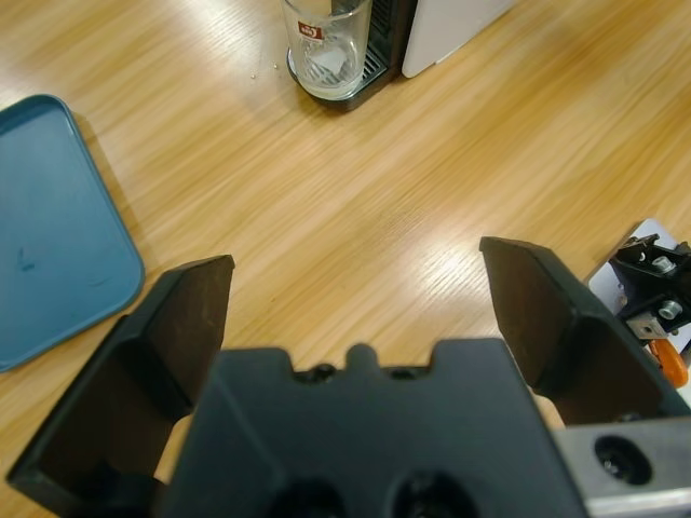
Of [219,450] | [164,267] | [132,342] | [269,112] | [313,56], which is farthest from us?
[269,112]

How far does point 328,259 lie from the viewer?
1.004ft

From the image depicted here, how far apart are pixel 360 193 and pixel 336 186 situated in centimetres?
2.5

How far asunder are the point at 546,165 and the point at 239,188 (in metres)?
0.32

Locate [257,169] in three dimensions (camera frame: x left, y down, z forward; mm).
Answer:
(94, -109, 316)

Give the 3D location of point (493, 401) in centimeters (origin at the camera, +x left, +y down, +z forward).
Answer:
(-2.2, 1.9, 5.0)

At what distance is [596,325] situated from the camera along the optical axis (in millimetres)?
73

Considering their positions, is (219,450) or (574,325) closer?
(219,450)

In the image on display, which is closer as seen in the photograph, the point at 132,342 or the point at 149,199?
the point at 132,342

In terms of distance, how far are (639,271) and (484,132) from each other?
0.20 m

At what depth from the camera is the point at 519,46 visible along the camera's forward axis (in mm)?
357

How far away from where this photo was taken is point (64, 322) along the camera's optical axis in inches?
11.04

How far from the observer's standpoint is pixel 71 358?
278 millimetres

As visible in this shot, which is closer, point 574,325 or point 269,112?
point 574,325

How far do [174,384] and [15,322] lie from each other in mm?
318

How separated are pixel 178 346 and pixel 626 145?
462mm

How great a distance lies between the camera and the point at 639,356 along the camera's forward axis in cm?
6.5

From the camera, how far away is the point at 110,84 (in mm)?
321

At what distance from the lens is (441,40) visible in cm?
31.4

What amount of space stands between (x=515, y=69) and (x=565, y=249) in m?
0.21

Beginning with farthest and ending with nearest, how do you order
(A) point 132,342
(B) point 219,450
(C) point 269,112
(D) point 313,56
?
(C) point 269,112 > (D) point 313,56 > (A) point 132,342 > (B) point 219,450

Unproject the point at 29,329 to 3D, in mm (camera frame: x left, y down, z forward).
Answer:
(286, 44, 277)

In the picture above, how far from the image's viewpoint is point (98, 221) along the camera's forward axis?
29.7cm
